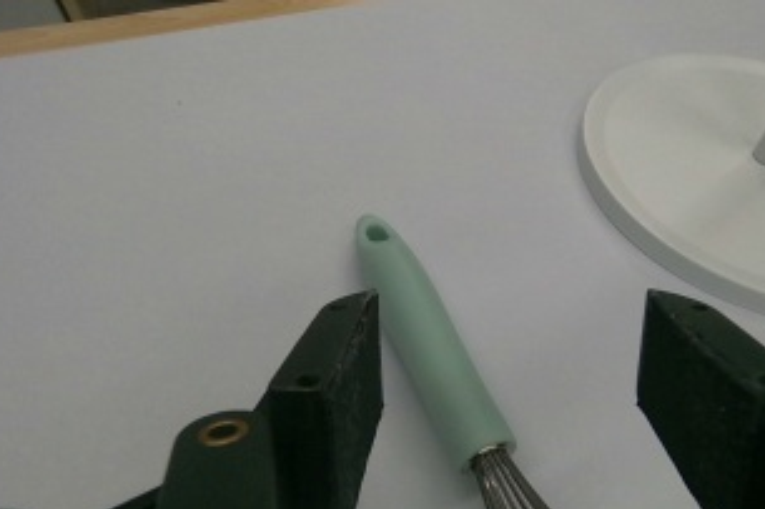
**Question:** Before I do anything, I need to know how wide the handle at (x=467, y=419) is.
**Answer:** around 0.8 in

